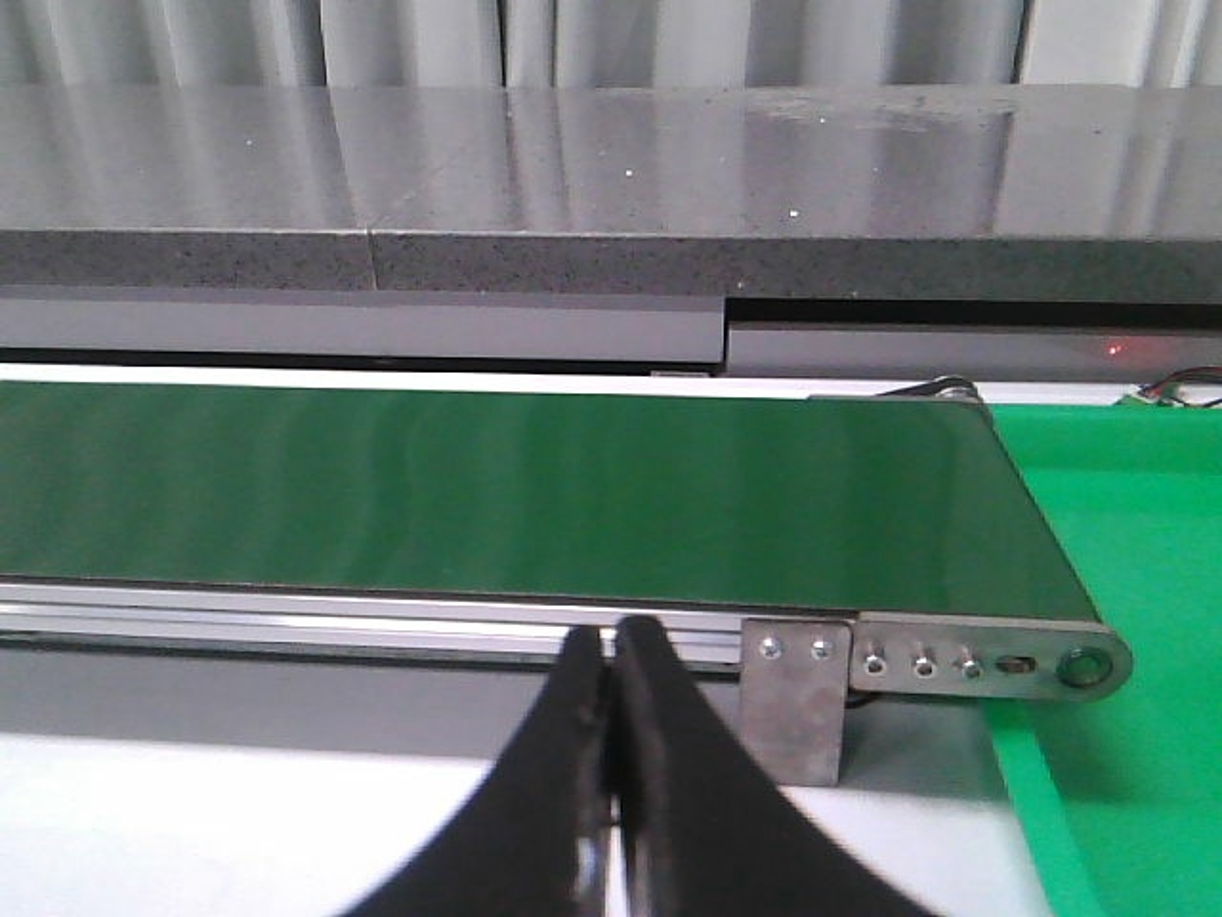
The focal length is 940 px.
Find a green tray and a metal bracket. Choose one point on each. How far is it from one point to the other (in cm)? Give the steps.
Green tray: pixel (1114, 782), depth ~ 31.4 cm
Metal bracket: pixel (795, 660), depth ~ 29.6 cm
Difference in the image plane ~ 11.7 cm
Depth difference = 31.4 - 29.6 = 1.8 cm
Total distance = sqrt(difference in the image plane**2 + depth difference**2) = sqrt(11.7**2 + 1.8**2) = 11.8 cm
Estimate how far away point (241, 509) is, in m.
0.348
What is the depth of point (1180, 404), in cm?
54.9
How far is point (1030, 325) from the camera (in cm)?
58.7
